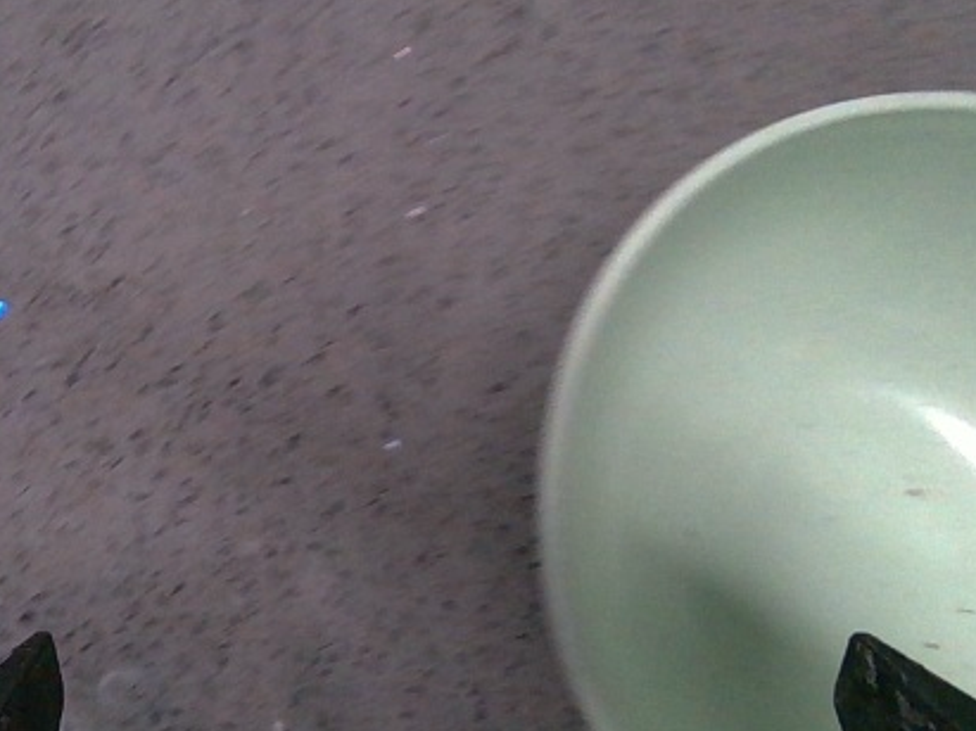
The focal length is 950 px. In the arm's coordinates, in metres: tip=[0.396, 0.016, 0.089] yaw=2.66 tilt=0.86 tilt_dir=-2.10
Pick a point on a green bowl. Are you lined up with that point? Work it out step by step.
Green bowl: at (832, 426)
Going straight down, the gripper lands at: (368, 708)
Offset right in the image: about 0.088 m
Offset up in the image: about 0.054 m
Image right, in the arm's axes = (cos(yaw), sin(yaw)) = (cos(2.66), sin(2.66)) = (-0.886, 0.463)
Image up, in the arm's axes = (-sin(yaw), cos(yaw)) = (-0.463, -0.886)
Move = offset right * image right + offset up * image up = 0.088 * (-0.886, 0.463) + 0.054 * (-0.463, -0.886) = (-0.103, -0.007) m
New position = tip + move = (0.396, 0.016) + (-0.103, -0.007) = (0.293, 0.009) m
Distance to move = sqrt((-0.103)^2 + (-0.007)^2) = 0.103 m
Lined up (within 0.02 m)? 0.103 >= 0.02, so no
